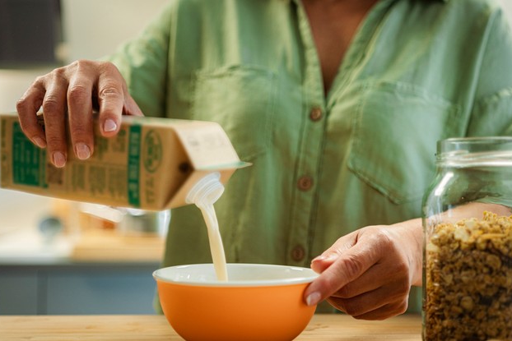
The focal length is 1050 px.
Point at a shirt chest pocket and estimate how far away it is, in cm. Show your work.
Pixel: (398, 138)
Edges: (388, 198), (408, 85)
Apparent span = sqrt((408 - 388)^2 + (198 - 85)^2) = 115 px
Real span ≈ 14.0 cm
Distance = focal length * real span / apparent span = 1050 * 14.0 / 115 = 127.8 cm
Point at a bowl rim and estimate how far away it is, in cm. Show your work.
Pixel: (254, 283)
Edges: (152, 274), (317, 276)
Apparent span = sqrt((317 - 152)^2 + (276 - 274)^2) = 165 px
Real span ≈ 14.7 cm
Distance = focal length * real span / apparent span = 1050 * 14.7 / 165 = 93.5 cm
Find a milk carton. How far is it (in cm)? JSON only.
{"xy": [123, 163], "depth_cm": 91.0}
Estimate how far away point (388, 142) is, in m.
1.269
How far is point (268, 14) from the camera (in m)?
1.347
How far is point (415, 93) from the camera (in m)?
1.284
